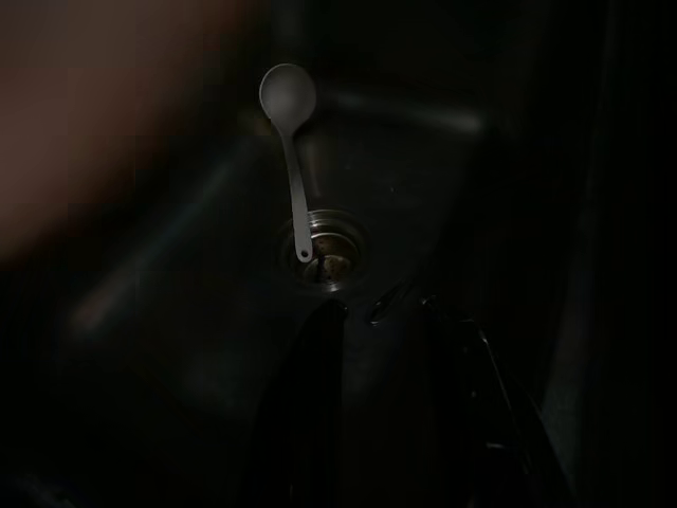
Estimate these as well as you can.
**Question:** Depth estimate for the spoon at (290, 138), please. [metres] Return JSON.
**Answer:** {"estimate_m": 0.511}

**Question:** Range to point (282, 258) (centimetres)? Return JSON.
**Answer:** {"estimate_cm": 41.8}

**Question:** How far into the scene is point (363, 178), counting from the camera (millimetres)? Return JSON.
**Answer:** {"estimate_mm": 481}

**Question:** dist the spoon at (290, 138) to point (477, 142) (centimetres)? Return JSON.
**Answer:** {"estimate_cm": 21.6}

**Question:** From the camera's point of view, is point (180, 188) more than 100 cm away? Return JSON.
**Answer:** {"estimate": false}

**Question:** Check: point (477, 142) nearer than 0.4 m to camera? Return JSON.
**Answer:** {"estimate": false}

